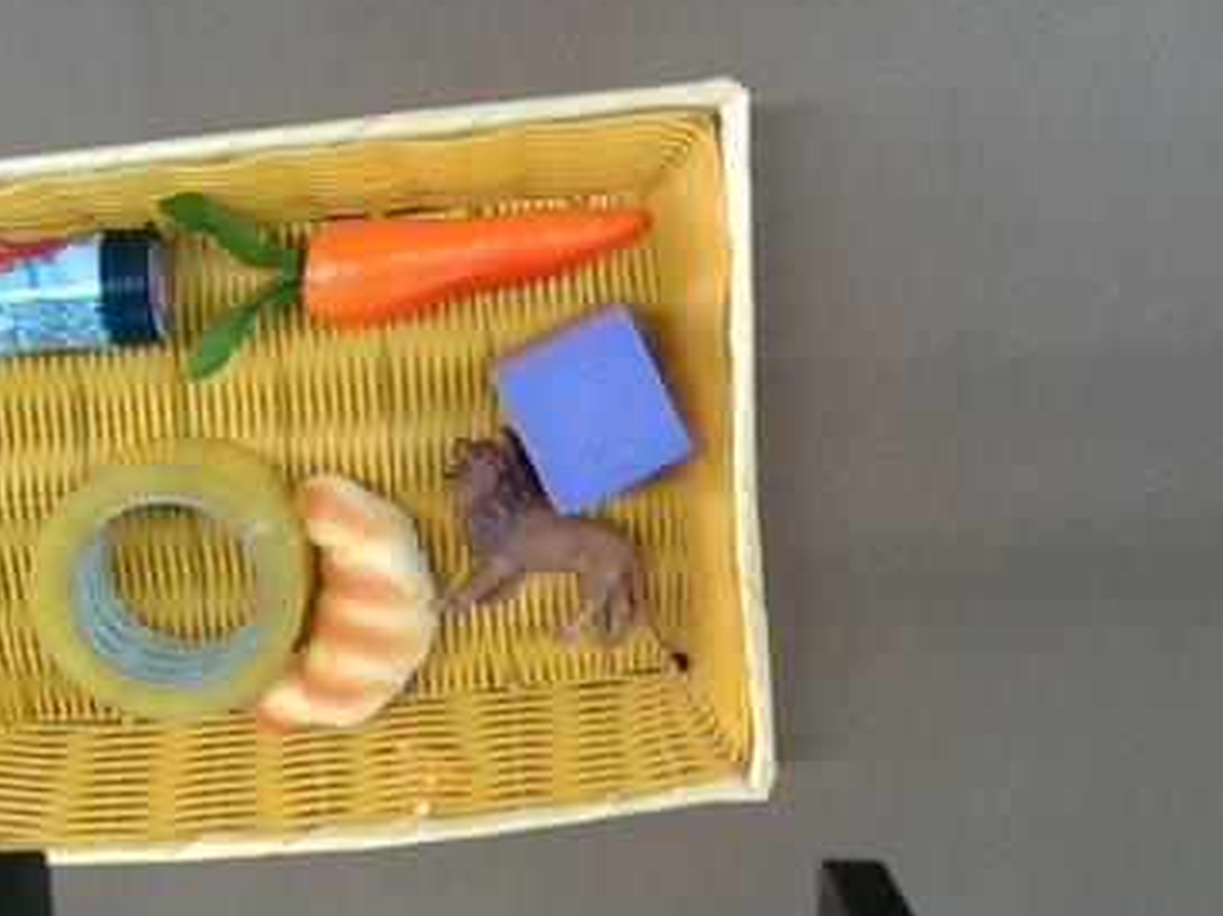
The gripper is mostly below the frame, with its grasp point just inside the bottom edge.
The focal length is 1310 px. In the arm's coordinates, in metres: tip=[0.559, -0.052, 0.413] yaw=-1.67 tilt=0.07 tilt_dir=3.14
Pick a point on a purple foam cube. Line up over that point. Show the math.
Purple foam cube: pixel (581, 392)
Going straight down, the gripper lands at: (493, 384)
Error right in the picture ~ 0.035 m
Error up in the picture ~ 0.005 m
Picture right, in the arm's axes = (cos(yaw), sin(yaw)) = (cos(-1.67), sin(-1.67)) = (-0.099, -0.995)
Picture up, in the arm's axes = (-sin(yaw), cos(yaw)) = (0.995, -0.099)
Move = error right * picture right + error up * picture up = 0.035 * (-0.099, -0.995) + 0.005 * (0.995, -0.099) = (0.002, -0.035) m
Target = tip + move = (0.559, -0.052) + (0.002, -0.035) = (0.561, -0.087) m
Length of the move = sqrt(0.002**2 + (-0.035)**2) = 0.035 m
Lined up to begin with (within 0.02 m)? 0.035 >= 0.02, so no
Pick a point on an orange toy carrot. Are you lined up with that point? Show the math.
Orange toy carrot: pixel (409, 260)
Going straight down, the gripper lands at: (493, 384)
Error right in the picture ~ -0.032 m
Error up in the picture ~ 0.056 m
Picture right, in the arm's axes = (cos(yaw), sin(yaw)) = (cos(-1.67), sin(-1.67)) = (-0.099, -0.995)
Picture up, in the arm's axes = (-sin(yaw), cos(yaw)) = (0.995, -0.099)
Move = error right * picture right + error up * picture up = -0.032 * (-0.099, -0.995) + 0.056 * (0.995, -0.099) = (0.059, 0.026) m
Target = tip + move = (0.559, -0.052) + (0.059, 0.026) = (0.618, -0.026) m
Length of the move = sqrt(0.059**2 + 0.026**2) = 0.064 m
Lined up (within 0.02 m)? 0.064 >= 0.02, so no
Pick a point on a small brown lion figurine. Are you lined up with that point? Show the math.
Small brown lion figurine: pixel (520, 537)
Going straight down, the gripper lands at: (493, 384)
Error right in the picture ~ 0.010 m
Error up in the picture ~ -0.060 m
Picture right, in the arm's axes = (cos(yaw), sin(yaw)) = (cos(-1.67), sin(-1.67)) = (-0.099, -0.995)
Picture up, in the arm's axes = (-sin(yaw), cos(yaw)) = (0.995, -0.099)
Move = error right * picture right + error up * picture up = 0.010 * (-0.099, -0.995) + (-0.060) * (0.995, -0.099) = (-0.061, -0.004) m
Target = tip + move = (0.559, -0.052) + (-0.061, -0.004) = (0.498, -0.056) m
Length of the move = sqrt((-0.061)**2 + (-0.004)**2) = 0.061 m
Lined up (within 0.02 m)? 0.061 >= 0.02, so no
